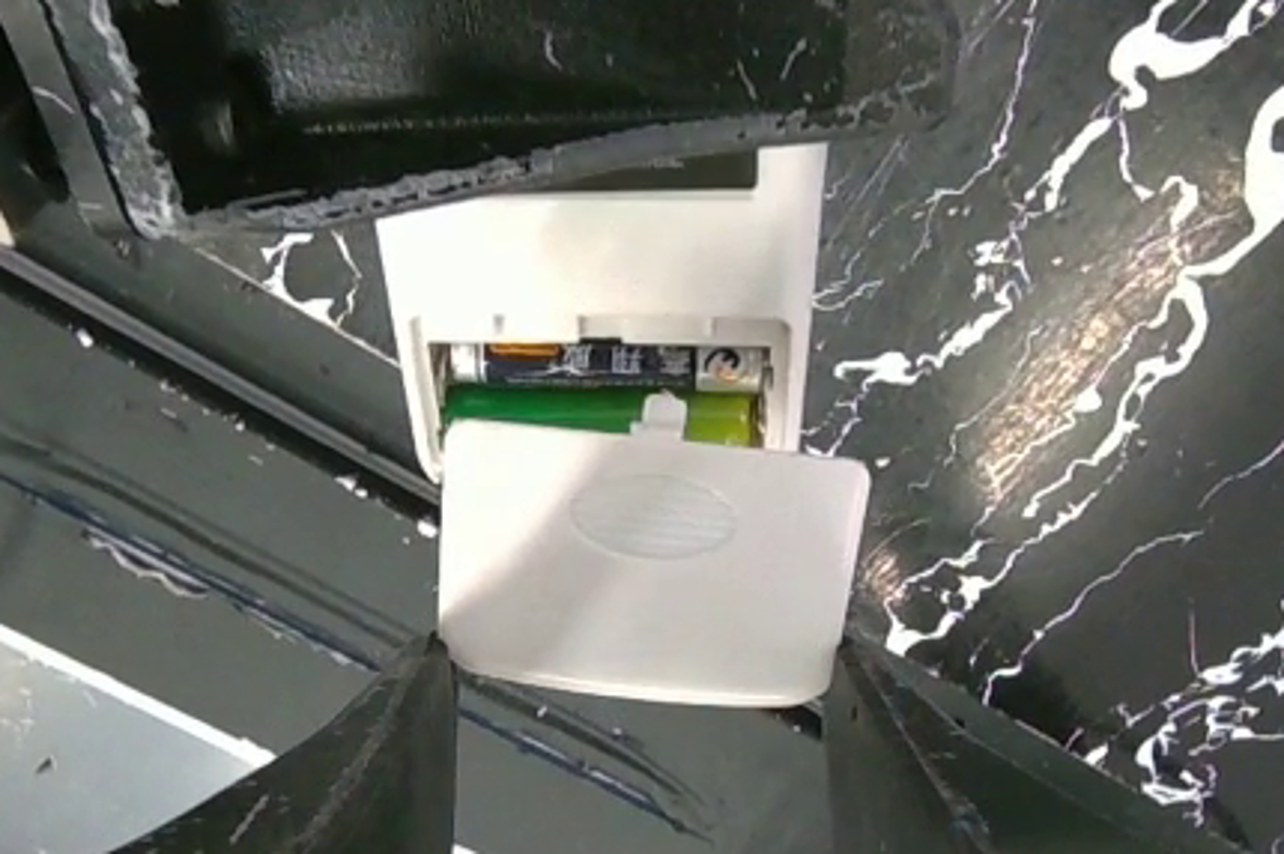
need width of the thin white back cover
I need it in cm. 3.3
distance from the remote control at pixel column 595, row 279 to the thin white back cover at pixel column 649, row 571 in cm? 3.6
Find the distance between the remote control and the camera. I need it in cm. 14.1
